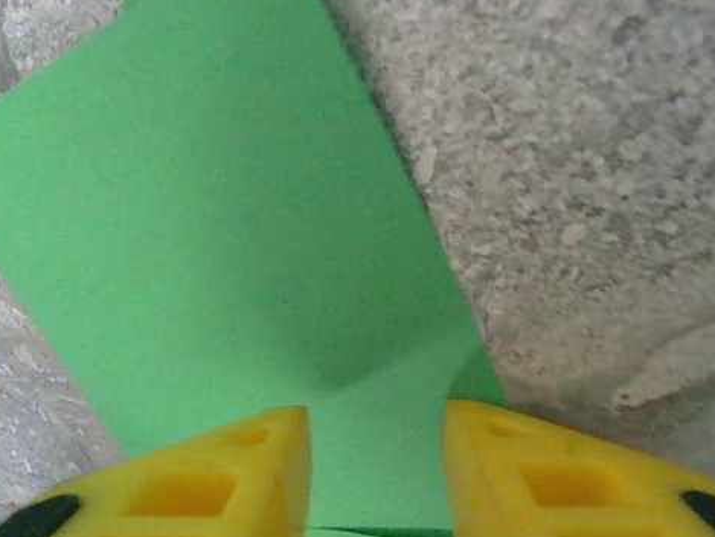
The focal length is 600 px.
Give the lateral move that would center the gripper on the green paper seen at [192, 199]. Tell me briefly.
Just about 0.031 m left.
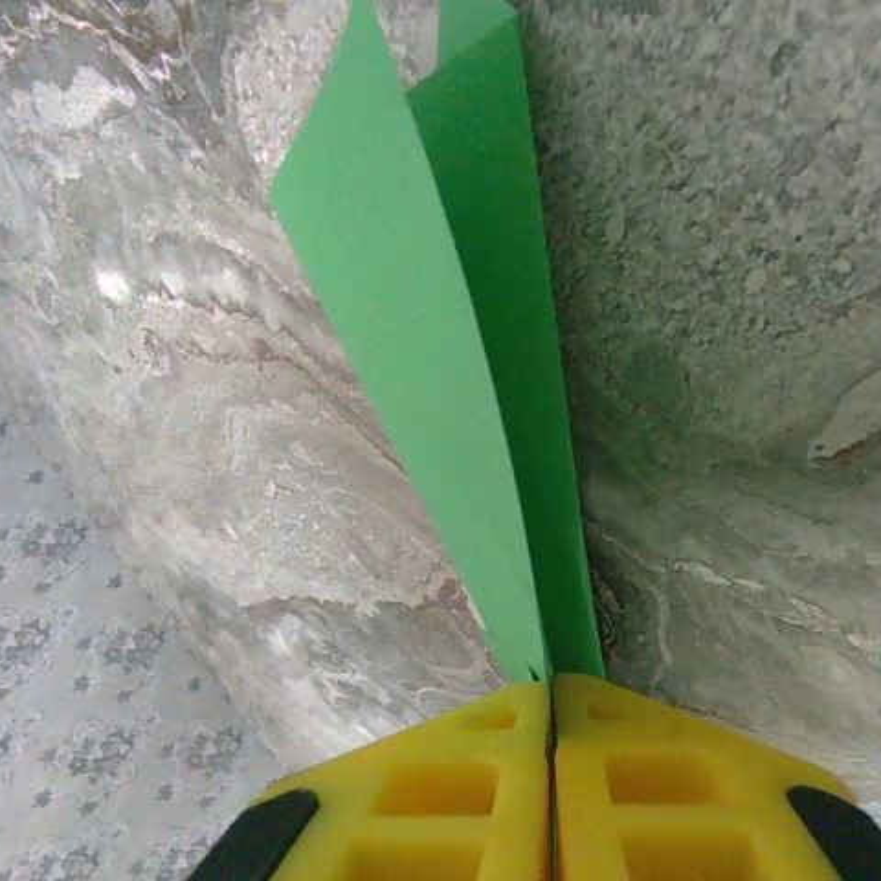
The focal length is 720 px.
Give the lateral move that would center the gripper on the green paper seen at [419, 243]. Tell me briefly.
Just about 0.019 m left.
